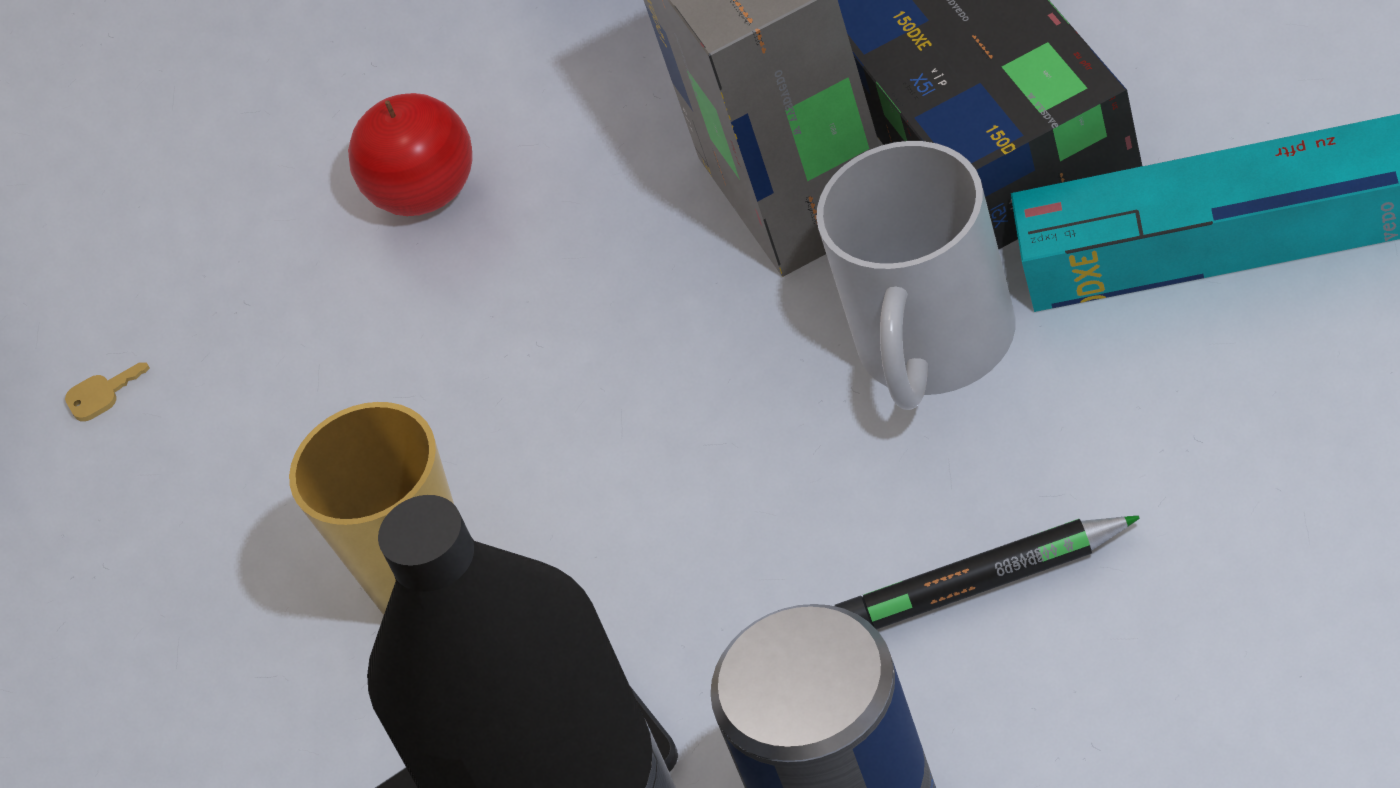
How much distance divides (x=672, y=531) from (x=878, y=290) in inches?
5.80

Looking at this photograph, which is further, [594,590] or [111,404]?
[111,404]

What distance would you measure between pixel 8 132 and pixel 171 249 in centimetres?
14.7

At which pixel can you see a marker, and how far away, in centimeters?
(985,570), 147.5 centimeters

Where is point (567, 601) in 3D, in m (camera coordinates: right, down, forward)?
(-0.048, 0.075, 1.222)

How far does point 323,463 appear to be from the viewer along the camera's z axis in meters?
1.517

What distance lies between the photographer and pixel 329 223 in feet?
5.650

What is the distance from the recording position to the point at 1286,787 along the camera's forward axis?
139.1cm

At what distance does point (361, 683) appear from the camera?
60.47 inches

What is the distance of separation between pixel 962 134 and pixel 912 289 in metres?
0.107

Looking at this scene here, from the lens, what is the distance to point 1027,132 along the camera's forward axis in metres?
1.568

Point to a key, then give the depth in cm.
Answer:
(100,392), 168.2 cm

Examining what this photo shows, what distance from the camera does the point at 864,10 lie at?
5.388ft

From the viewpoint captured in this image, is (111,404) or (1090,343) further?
(111,404)

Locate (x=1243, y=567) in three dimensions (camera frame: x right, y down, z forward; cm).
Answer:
(23.4, 7.5, 146.3)

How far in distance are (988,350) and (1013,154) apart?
0.303ft

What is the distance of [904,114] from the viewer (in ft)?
5.227

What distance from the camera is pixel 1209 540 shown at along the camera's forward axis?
147.6 cm
